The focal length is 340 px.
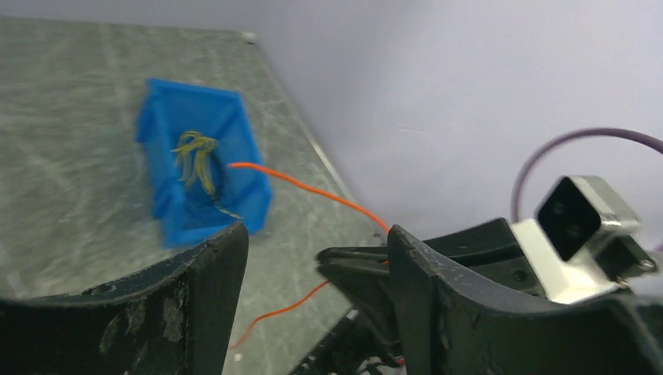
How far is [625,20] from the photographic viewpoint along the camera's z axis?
502 mm

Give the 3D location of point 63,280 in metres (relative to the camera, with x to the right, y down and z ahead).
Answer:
(-0.330, 0.113, 0.412)

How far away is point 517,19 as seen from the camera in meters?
0.575

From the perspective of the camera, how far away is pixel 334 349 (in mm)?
598

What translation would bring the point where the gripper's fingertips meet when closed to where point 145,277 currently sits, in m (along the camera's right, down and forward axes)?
(-0.042, 0.005, -0.063)

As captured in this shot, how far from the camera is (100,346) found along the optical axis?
0.056m

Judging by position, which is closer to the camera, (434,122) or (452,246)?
(452,246)

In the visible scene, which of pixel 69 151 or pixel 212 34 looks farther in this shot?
pixel 212 34

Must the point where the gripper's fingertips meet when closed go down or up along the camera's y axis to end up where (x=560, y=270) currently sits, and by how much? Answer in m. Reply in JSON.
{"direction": "down", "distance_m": 0.031}

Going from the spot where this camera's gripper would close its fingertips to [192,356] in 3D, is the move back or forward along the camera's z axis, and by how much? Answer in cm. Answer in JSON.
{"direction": "back", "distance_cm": 5.7}

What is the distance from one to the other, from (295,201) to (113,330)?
2.172ft

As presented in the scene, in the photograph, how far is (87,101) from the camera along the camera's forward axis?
53.5 centimetres

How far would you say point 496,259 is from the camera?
20.4 cm

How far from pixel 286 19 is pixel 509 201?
0.671 meters

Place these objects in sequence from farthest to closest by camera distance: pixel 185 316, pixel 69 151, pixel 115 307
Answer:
pixel 69 151 > pixel 185 316 > pixel 115 307

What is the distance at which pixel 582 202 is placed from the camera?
0.630 feet

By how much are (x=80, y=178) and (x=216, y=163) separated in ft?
0.684

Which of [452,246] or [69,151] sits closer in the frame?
[452,246]

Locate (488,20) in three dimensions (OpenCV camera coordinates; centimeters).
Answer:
(28.3, -30.3, 60.0)

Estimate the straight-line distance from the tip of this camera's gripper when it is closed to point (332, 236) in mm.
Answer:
595

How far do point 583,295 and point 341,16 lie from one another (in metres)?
0.732

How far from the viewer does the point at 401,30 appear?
0.691 metres

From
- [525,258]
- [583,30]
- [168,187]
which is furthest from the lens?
[583,30]

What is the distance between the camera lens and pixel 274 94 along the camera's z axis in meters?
0.838

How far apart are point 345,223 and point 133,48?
559 millimetres

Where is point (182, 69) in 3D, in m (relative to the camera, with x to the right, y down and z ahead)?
(-0.305, -0.248, 0.690)

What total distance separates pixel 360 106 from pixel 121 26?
0.513 m
